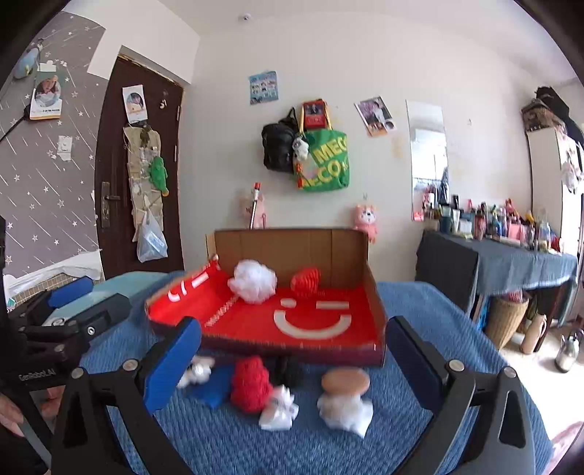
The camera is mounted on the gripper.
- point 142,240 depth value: 114 cm
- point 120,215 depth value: 103 cm
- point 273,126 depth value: 114 cm
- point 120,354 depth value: 24 cm
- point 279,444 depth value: 15 cm
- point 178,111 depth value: 139 cm
